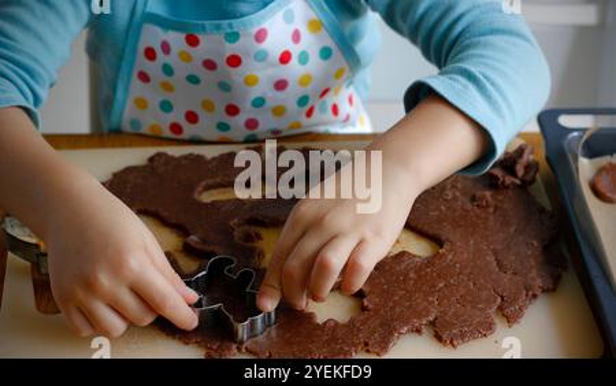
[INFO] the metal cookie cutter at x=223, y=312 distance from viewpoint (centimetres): 81.7
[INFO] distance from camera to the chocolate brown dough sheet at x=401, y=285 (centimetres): 85.3
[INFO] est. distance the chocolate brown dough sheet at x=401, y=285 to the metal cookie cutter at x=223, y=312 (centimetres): 11.5
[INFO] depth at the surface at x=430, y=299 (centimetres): 84.3
